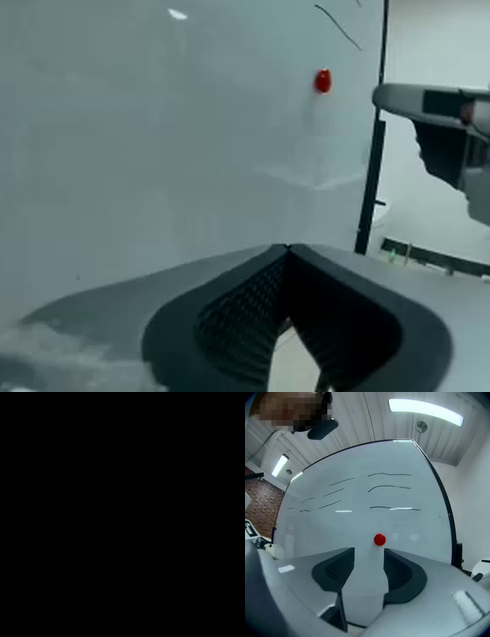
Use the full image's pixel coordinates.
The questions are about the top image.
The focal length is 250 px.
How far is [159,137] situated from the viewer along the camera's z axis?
142 millimetres

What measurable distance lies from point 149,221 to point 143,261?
0.088ft

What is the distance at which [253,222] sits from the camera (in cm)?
22.4

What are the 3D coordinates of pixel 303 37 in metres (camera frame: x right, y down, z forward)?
(0.055, -0.147, 0.201)

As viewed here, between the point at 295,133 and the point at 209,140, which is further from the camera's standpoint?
the point at 295,133

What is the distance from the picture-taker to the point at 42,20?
3.17 inches

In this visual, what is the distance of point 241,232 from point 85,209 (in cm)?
12.1

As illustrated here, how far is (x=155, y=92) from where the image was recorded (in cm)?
13.1

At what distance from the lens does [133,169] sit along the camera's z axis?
0.454ft

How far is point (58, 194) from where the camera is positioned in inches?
4.53

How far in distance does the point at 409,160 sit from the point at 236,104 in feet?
7.028

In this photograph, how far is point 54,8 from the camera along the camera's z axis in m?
0.081

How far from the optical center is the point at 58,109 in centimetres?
10.2

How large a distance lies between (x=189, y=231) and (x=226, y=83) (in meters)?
0.104

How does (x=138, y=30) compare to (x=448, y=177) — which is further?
(x=448, y=177)

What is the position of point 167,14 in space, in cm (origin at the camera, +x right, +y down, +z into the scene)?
(-4.7, -9.9, 11.6)

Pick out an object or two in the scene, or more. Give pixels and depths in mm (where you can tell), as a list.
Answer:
- board [37,14]
- magnet [322,83]: 239 mm

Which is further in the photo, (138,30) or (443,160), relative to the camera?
(443,160)
